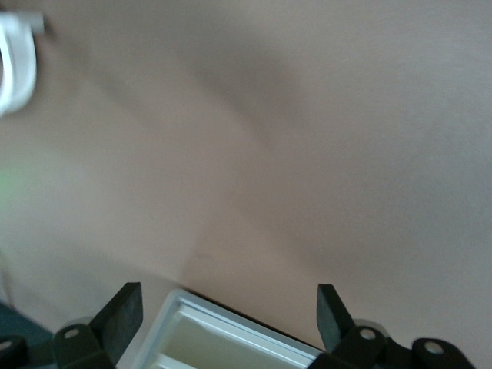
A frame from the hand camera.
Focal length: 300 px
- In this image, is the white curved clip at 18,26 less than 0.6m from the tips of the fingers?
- Yep.
